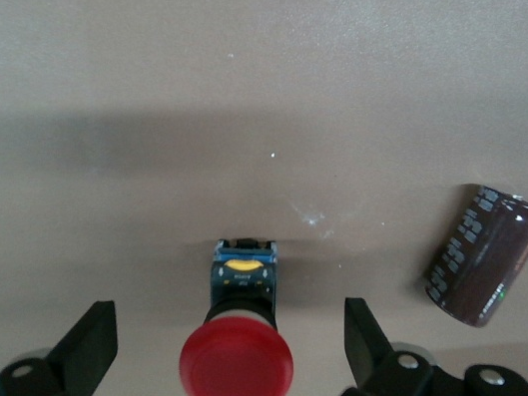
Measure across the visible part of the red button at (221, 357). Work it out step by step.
Physical span ≈ 3.6 cm
Edges: (181, 357), (291, 357)
Apparent span = 291 - 181 = 110 px
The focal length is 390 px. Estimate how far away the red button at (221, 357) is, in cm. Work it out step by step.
Depth = focal length * physical span / apparent span = 390 * 3.6 / 110 = 12.8 cm
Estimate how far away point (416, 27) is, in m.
0.17
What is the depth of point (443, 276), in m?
0.18
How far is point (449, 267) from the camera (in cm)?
18.1
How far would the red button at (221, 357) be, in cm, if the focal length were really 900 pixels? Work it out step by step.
Depth = focal length * physical span / apparent span = 900 * 3.6 / 110 = 29.5 cm
